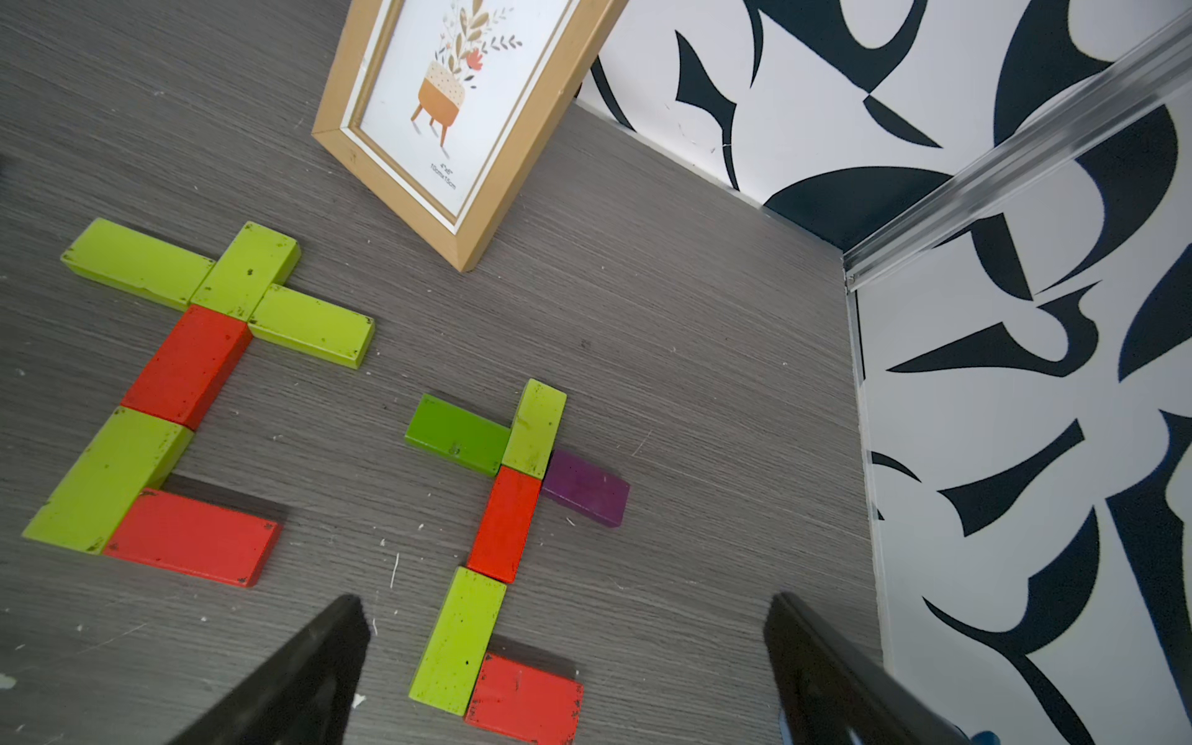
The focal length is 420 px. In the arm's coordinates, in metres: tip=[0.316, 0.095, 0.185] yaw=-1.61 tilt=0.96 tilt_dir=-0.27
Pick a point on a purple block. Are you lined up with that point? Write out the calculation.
Purple block: at (577, 485)
Spot straight below the gripper: (485, 603)
Offset right in the image ≈ 0.053 m
Offset up in the image ≈ 0.065 m
Image right, in the arm's axes = (cos(yaw), sin(yaw)) = (cos(-1.61), sin(-1.61)) = (-0.039, -0.999)
Image up, in the arm's axes = (-sin(yaw), cos(yaw)) = (0.999, -0.039)
Move = offset right × image right + offset up × image up = 0.053 × (-0.039, -0.999) + 0.065 × (0.999, -0.039) = (0.063, -0.055) m
Goal = tip + move = (0.316, 0.095) + (0.063, -0.055) = (0.379, 0.040) m
Length of the move = √(0.063² + (-0.055)²) = 0.084 m
Lined up (within 0.02 m)? 0.084 ≥ 0.02, so no
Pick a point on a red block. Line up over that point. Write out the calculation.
Red block: at (188, 536)
Spot straight below the gripper: (485, 603)
Offset right in the image ≈ -0.144 m
Offset up in the image ≈ 0.025 m
Image right, in the arm's axes = (cos(yaw), sin(yaw)) = (cos(-1.61), sin(-1.61)) = (-0.039, -0.999)
Image up, in the arm's axes = (-sin(yaw), cos(yaw)) = (0.999, -0.039)
Move = offset right × image right + offset up × image up = -0.144 × (-0.039, -0.999) + 0.025 × (0.999, -0.039) = (0.031, 0.143) m
Goal = tip + move = (0.316, 0.095) + (0.031, 0.143) = (0.347, 0.238) m
Length of the move = √(0.031² + 0.143²) = 0.146 m
Lined up before the move (within 0.02 m)? 0.146 ≥ 0.02, so no
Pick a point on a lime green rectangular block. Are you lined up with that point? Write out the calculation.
Lime green rectangular block: at (262, 254)
Spot straight below the gripper: (485, 603)
Offset right in the image ≈ -0.155 m
Offset up in the image ≈ 0.176 m
Image right, in the arm's axes = (cos(yaw), sin(yaw)) = (cos(-1.61), sin(-1.61)) = (-0.039, -0.999)
Image up, in the arm's axes = (-sin(yaw), cos(yaw)) = (0.999, -0.039)
Move = offset right × image right + offset up × image up = -0.155 × (-0.039, -0.999) + 0.176 × (0.999, -0.039) = (0.182, 0.148) m
Goal = tip + move = (0.316, 0.095) + (0.182, 0.148) = (0.498, 0.243) m
Length of the move = √(0.182² + 0.148²) = 0.235 m
Lined up (within 0.02 m)? 0.235 ≥ 0.02, so no
